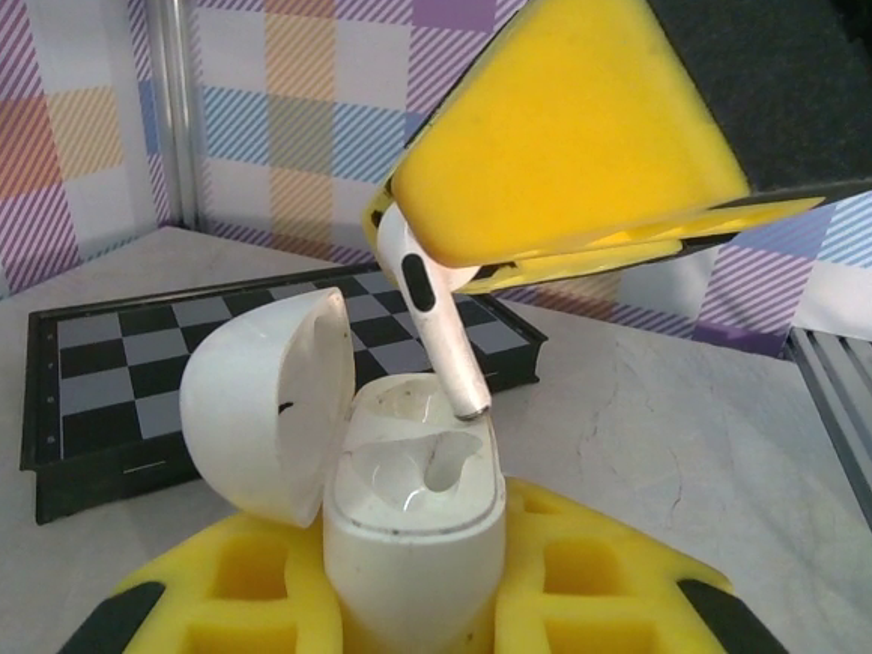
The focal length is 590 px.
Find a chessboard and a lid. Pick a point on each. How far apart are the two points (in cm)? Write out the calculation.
Chessboard: at (102, 442), depth ≈ 32.8 cm
Lid: at (266, 391), depth ≈ 5.8 cm
Offset in the image plane ≈ 17.6 cm
Depth offset = 32.8 − 5.8 = 27.0 cm
Straight-line distance = √(offset in the image plane² + depth offset²) = √(17.6² + 27.0²) = 32.2 cm
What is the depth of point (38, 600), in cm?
28.6
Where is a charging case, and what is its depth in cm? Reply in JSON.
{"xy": [403, 480], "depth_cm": 6.4}
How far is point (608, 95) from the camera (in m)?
0.066
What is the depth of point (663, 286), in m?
0.639
